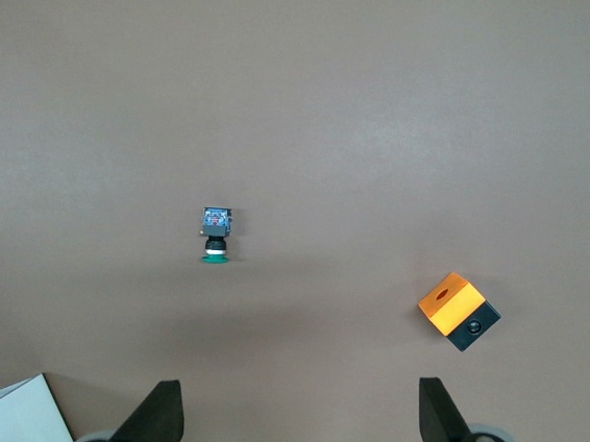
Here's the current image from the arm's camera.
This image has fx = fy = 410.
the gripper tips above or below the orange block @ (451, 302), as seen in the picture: Below.
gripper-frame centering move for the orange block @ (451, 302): Right by 6.9 inches, down by 2.5 inches.
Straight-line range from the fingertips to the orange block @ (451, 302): 15.8 inches.
